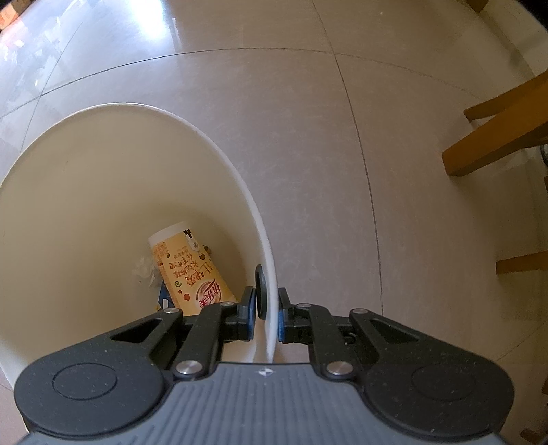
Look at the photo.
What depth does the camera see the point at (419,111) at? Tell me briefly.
Its depth is about 467mm.
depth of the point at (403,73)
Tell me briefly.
That's 490mm.
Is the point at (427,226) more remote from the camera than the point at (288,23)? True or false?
False
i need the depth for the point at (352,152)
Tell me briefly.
About 422mm.
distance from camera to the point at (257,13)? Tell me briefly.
It's about 487mm away.
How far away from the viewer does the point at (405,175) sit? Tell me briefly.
It's about 426mm away.
